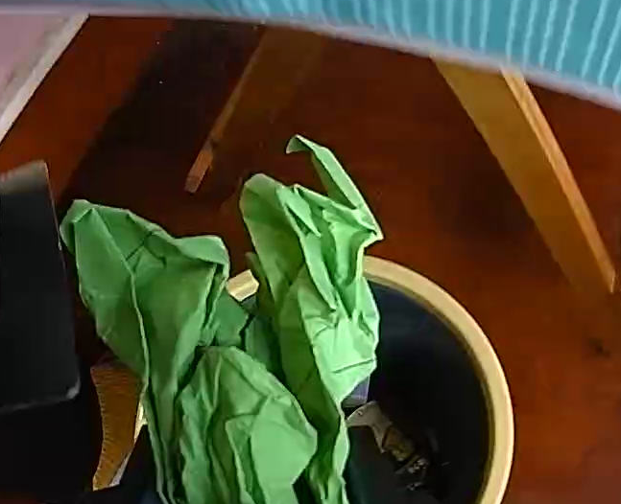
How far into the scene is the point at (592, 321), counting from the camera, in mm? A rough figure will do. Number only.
524
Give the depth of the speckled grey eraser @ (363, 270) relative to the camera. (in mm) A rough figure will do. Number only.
No speckled grey eraser in view.
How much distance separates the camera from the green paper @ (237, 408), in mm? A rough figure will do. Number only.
91
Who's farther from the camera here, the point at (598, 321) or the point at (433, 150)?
point at (433, 150)
